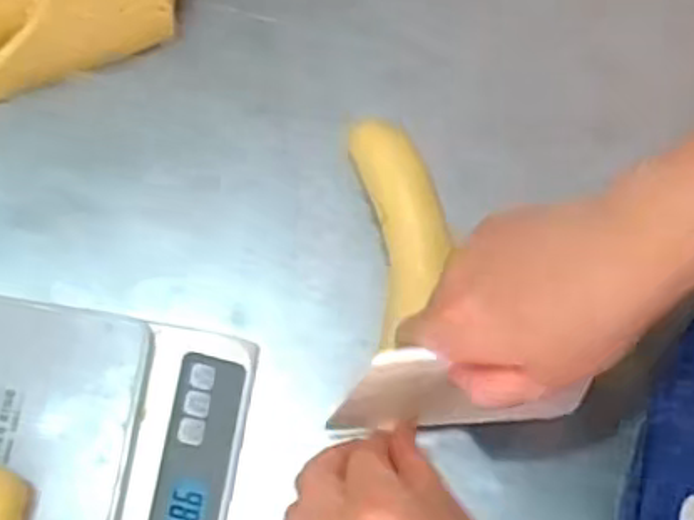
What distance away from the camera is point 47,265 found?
1.833 feet

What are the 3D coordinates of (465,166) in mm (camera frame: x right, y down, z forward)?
(69, -54, 565)

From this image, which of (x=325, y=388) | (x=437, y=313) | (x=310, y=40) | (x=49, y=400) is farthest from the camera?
(x=310, y=40)

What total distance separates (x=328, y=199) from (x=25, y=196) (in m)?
0.179

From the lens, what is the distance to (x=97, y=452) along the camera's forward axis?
0.483m

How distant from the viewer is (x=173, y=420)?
0.504 metres

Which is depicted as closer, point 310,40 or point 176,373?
point 176,373

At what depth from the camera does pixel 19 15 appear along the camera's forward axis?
563 mm

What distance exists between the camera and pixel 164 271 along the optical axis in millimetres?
557

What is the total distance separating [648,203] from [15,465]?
0.324 m

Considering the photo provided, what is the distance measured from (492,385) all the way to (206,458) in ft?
0.548

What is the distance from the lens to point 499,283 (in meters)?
0.406

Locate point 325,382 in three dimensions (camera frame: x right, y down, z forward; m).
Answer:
(-0.012, 0.068, 0.540)

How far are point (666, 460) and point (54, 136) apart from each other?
0.386m

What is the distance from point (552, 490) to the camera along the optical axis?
1.752 ft

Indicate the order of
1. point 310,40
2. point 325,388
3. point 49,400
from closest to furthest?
point 49,400 < point 325,388 < point 310,40

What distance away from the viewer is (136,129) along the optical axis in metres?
0.579

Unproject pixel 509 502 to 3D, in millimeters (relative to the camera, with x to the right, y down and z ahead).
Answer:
(89, 133, 538)

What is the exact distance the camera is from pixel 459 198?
55.9 centimetres

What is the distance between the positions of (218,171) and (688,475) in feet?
1.015

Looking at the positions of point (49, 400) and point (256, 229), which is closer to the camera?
point (49, 400)

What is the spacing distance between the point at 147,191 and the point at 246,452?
0.163m

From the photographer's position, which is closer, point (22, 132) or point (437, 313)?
point (437, 313)
